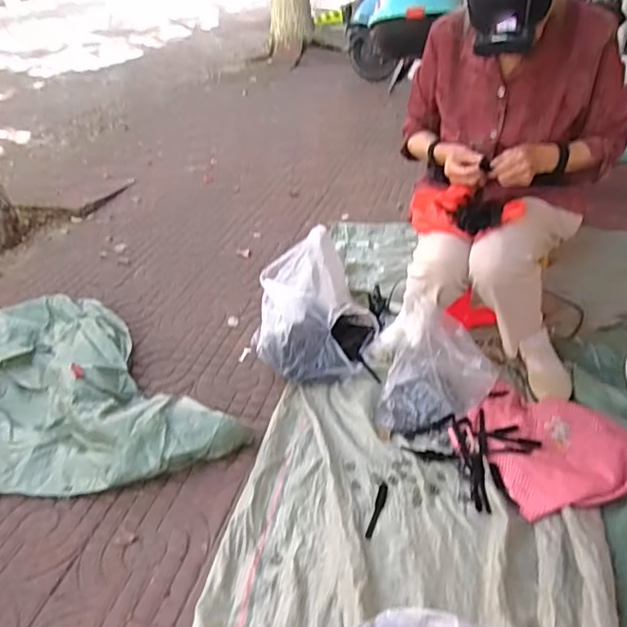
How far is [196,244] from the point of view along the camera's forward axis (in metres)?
2.233

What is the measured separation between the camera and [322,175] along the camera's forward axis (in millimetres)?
2745

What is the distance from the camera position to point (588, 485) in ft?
3.411

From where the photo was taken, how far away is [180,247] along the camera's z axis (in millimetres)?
2219

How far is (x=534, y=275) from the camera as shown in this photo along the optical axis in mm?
1120

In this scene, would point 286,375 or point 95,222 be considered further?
point 95,222

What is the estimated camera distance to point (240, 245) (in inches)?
86.22

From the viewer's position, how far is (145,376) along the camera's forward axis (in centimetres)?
152.1

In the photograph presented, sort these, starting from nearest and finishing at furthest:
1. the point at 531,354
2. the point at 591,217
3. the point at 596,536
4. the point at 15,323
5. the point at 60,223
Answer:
the point at 596,536 → the point at 531,354 → the point at 15,323 → the point at 591,217 → the point at 60,223

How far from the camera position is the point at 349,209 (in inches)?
93.45

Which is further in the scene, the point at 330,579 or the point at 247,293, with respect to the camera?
the point at 247,293

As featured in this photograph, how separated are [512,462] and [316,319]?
1.882 feet

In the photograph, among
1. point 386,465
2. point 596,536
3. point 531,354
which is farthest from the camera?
point 531,354

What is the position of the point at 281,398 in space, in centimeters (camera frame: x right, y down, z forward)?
(-8.2, 21.4, 138.0)

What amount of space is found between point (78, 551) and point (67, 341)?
0.692m

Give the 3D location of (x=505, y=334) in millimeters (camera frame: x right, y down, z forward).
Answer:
(428, 46, 1218)

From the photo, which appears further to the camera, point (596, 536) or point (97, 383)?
point (97, 383)

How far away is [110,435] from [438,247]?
0.829 metres

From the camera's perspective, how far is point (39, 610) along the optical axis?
983mm

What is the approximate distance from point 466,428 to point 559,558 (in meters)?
0.351

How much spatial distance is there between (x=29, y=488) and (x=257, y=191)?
1777 millimetres

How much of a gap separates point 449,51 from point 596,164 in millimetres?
420

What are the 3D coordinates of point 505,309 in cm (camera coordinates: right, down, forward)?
(40.6, -0.8, 115.7)
